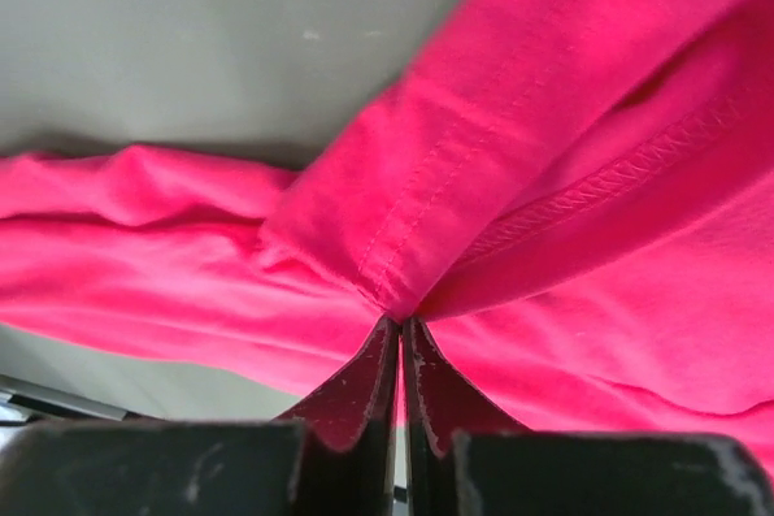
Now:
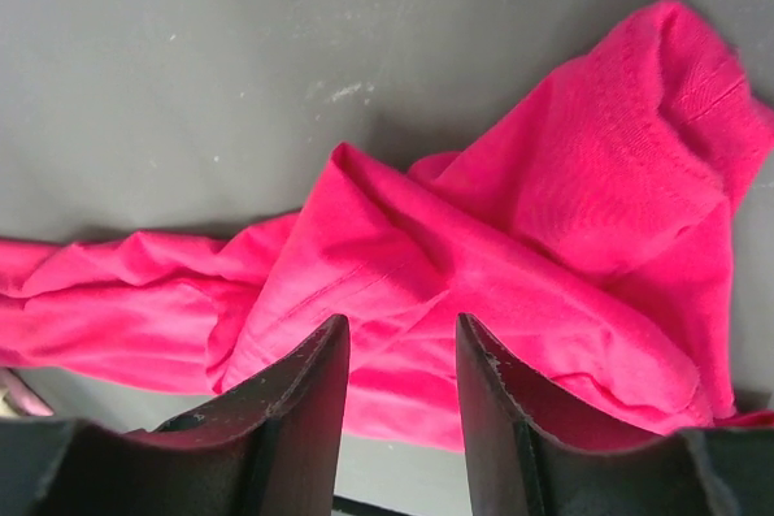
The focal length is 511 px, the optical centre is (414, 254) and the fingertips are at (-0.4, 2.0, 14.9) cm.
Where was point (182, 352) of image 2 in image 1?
[184, 318]
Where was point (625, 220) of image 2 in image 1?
out of view
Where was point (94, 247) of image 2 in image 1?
[60, 164]
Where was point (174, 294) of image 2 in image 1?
[188, 247]
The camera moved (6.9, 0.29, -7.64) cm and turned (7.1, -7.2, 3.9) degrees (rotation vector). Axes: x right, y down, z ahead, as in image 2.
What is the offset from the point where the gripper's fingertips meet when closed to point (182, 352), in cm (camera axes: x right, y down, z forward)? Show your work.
In image 1: (184, 318)
Lens distortion: small
Without the rotation = (184, 318) rotated by (-7.1, 7.2, -3.9) degrees = (260, 392)
Parallax in x = 260 − 182 = 78 px
Pixels from centre = 260 − 414 = -154 px
Depth = (focal length × move right − pixels from centre × move ahead) ÷ parallax = (511 × 6.9 − (-154) × (-7.64)) ÷ 78 = (3525.9 − 1176.56) ÷ 78 = 2349.34 ÷ 78 = 30.1 cm
Right of the camera ≈ -13.8 cm
Down from the camera ≈ 5.9 cm
From the fingertips = (right, down, depth) − fingertips = (-13.8, 5.9, 30.1) − (-0.4, 2.0, 14.9) = (-13.4, 3.9, 15.2) cm
Between the fingers? no
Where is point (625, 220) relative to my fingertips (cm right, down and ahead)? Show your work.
In image 1: out of view, so can't triangulate
Estimated depth ≈ 13.2 cm
Right of the camera = (x − centre x) × depth ÷ focal length = (625 − 414) × 13.2 ÷ 511 = 5.5 cm
Down from the camera = (y − centre y) × depth ÷ focal length = (220 − 254) × 13.2 ÷ 511 = -0.9 cm
From the fingertips = (right, down, depth) − fingertips = (5.5, -0.9, 13.2) − (-0.4, 2.0, 14.9) = (5.9, -2.9, -1.7) cm
Between the fingers? no
